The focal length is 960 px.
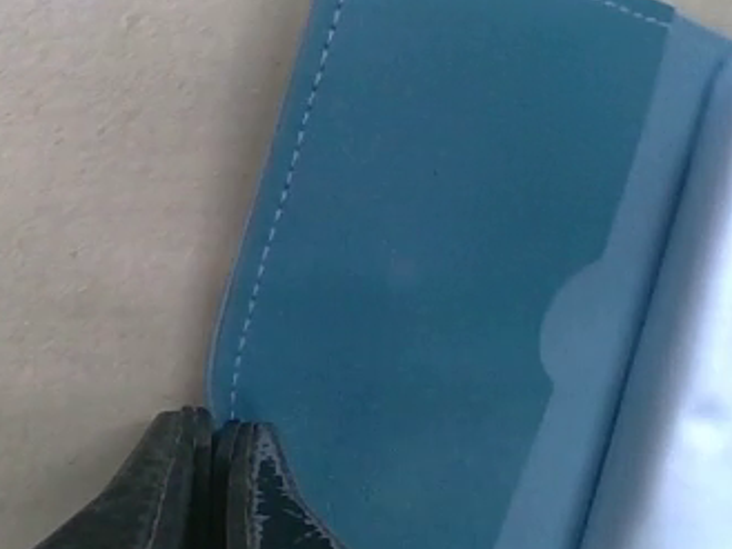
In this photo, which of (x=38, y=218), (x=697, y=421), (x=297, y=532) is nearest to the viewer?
(x=297, y=532)

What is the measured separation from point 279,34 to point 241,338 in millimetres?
48

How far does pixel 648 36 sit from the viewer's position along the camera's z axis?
16.2 cm

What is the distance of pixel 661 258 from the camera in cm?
17.0

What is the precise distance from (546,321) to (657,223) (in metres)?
0.025

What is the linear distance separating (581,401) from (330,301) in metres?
0.049

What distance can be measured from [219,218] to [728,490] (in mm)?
97

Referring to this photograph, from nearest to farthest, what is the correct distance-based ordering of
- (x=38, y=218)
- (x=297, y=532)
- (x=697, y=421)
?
(x=297, y=532) < (x=38, y=218) < (x=697, y=421)

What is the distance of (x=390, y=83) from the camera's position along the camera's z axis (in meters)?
0.150

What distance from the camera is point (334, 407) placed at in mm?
158

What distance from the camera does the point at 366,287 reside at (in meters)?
0.155

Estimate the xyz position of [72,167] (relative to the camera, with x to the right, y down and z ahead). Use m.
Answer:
(-0.045, -0.016, 0.143)

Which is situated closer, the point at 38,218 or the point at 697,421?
the point at 38,218

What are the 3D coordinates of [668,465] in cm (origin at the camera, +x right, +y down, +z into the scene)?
(5.0, 3.2, 16.6)

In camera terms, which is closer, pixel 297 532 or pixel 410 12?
pixel 297 532

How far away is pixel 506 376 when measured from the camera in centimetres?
16.5

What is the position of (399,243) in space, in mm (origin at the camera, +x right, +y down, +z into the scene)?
(5, -5, 155)

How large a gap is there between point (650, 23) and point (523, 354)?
0.058 metres

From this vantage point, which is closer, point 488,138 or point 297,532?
point 297,532

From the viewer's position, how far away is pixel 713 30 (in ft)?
0.574

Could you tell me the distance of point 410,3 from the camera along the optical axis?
0.148 meters

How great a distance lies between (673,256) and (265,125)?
0.237 feet

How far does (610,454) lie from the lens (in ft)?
0.568
